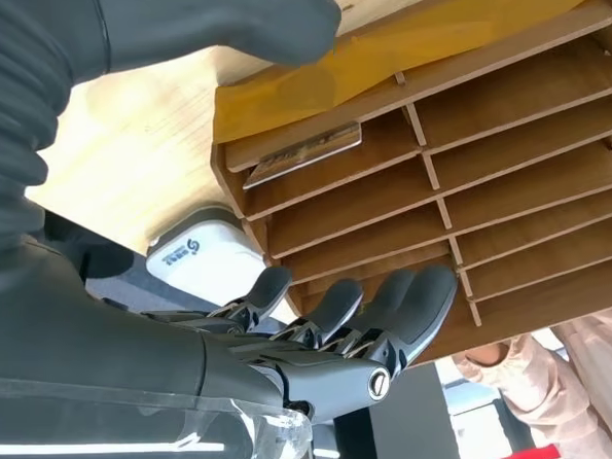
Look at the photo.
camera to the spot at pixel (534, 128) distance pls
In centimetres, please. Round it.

approximately 28 cm

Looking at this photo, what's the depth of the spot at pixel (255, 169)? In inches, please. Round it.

approximately 11 in

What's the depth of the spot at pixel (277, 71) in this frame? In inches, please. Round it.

approximately 12 in

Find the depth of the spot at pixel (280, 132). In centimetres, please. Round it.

approximately 27 cm

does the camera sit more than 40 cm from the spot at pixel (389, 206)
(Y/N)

N

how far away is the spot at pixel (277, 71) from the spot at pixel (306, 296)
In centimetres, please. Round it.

approximately 16 cm

